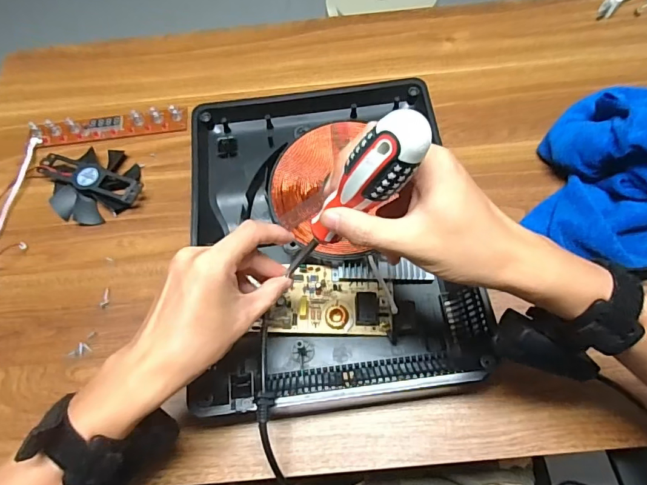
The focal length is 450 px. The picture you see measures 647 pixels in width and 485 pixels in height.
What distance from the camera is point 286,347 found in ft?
1.413

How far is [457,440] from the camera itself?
41.0 centimetres

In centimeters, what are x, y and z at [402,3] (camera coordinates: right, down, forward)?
(19.9, -60.2, 113.5)

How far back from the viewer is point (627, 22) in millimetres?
644

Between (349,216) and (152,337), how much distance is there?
162mm

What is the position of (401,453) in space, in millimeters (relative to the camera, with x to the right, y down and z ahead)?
(70, 190, 408)

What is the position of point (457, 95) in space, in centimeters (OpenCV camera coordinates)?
(17.4, -19.2, 58.9)

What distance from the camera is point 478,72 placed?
60.3cm

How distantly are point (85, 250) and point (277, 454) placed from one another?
0.316 meters

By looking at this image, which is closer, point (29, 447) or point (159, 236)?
point (29, 447)

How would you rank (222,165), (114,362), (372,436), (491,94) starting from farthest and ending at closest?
(491,94), (222,165), (372,436), (114,362)

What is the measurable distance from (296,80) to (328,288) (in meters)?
0.322

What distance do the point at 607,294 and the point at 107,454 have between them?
0.331 meters

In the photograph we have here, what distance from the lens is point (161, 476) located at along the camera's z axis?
1.346ft

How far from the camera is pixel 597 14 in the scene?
650 millimetres

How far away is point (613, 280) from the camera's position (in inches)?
10.97

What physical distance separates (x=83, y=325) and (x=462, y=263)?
0.403m

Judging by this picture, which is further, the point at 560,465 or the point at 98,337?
the point at 560,465

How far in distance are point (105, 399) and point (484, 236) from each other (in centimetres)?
26.7

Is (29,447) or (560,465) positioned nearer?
(29,447)

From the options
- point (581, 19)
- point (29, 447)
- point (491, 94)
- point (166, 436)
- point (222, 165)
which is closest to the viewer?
point (29, 447)

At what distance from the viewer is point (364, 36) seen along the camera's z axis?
650mm

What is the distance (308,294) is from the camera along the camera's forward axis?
1.459ft
